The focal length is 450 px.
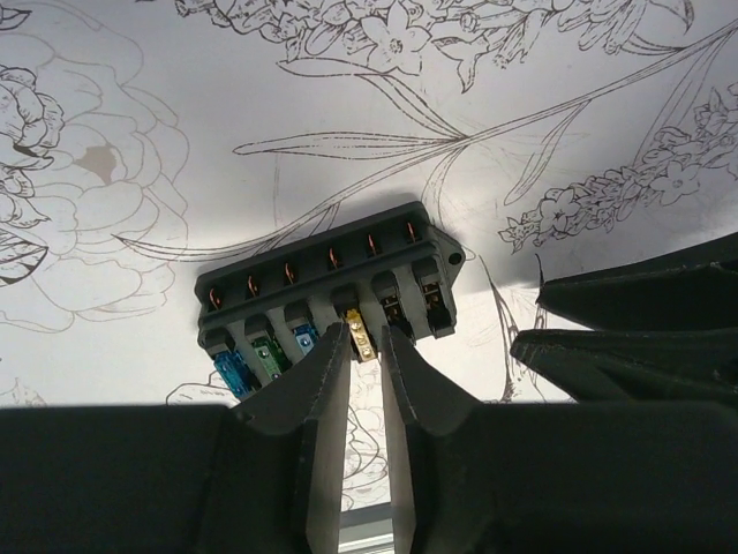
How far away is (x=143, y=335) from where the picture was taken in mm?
189

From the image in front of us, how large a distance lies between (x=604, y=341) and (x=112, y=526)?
0.152m

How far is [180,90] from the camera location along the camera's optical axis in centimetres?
14.4

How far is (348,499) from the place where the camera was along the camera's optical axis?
0.877 ft

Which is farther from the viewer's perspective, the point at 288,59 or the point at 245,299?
the point at 245,299

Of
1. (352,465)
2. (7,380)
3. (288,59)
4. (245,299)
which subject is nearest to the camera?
(288,59)

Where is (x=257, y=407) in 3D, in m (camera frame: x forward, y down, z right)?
(0.078, 0.022, -0.019)

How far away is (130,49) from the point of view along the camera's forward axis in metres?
0.136

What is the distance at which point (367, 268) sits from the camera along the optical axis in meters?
0.163

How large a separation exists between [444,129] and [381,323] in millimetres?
75

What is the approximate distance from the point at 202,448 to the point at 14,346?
204 mm

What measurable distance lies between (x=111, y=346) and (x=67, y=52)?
113 mm

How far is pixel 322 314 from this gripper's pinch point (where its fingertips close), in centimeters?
2.3

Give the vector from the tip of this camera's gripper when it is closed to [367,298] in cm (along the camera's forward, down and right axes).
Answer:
(1.7, -1.1, 0.5)

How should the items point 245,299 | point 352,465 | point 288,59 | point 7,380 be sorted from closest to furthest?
point 288,59 → point 245,299 → point 7,380 → point 352,465

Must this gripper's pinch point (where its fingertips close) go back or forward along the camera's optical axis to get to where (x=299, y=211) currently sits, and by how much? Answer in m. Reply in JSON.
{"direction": "forward", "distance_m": 0.021}

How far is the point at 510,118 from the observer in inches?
6.43

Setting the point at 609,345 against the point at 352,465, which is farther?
the point at 352,465

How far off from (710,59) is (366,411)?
0.673 feet

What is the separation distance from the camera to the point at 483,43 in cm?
14.9

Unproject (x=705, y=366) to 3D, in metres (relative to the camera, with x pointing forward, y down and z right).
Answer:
(0.121, 0.024, 0.091)

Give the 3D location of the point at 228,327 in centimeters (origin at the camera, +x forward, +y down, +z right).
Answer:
(16.8, 1.8, -5.2)

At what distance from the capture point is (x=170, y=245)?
6.71 inches

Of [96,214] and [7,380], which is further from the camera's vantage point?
[7,380]

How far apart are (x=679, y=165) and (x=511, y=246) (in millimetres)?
75

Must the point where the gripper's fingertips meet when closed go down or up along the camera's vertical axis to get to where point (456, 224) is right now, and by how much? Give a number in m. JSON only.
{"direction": "up", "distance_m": 0.040}

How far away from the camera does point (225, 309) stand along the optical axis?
0.169 metres
